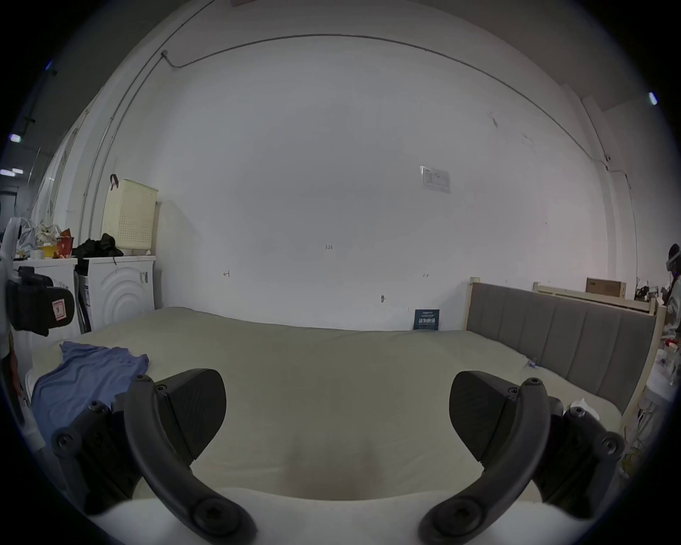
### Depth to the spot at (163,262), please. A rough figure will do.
113cm.

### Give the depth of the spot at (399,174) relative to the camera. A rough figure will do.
115cm.

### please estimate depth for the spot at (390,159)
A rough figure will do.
115cm.

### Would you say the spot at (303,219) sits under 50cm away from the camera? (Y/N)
N.

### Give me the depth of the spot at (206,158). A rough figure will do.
110cm.

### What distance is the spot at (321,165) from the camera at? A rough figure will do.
113cm.

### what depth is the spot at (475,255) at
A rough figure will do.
120cm.

